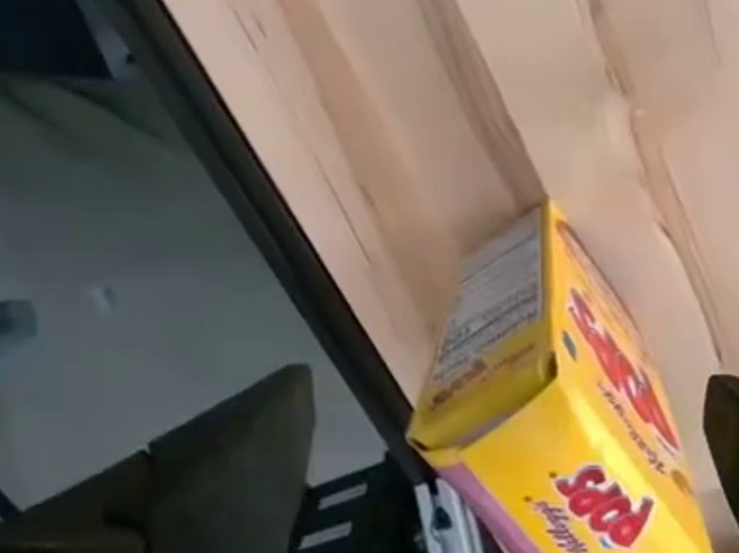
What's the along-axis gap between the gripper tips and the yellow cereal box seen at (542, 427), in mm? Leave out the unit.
17
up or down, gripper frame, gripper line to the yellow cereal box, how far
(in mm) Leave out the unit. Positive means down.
15
